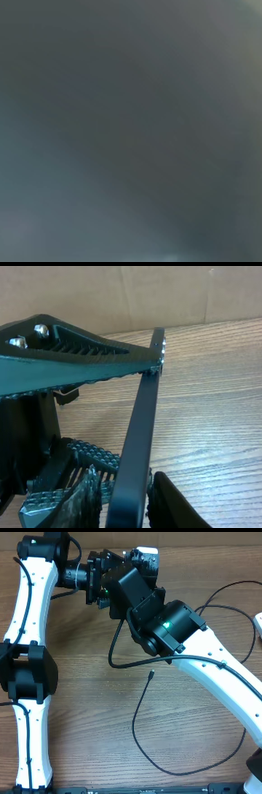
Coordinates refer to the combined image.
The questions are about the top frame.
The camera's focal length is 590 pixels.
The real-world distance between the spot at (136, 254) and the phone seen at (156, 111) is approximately 21 millimetres.
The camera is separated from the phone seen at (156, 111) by 71 millimetres.
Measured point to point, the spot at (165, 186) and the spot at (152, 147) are 6 millimetres apart.
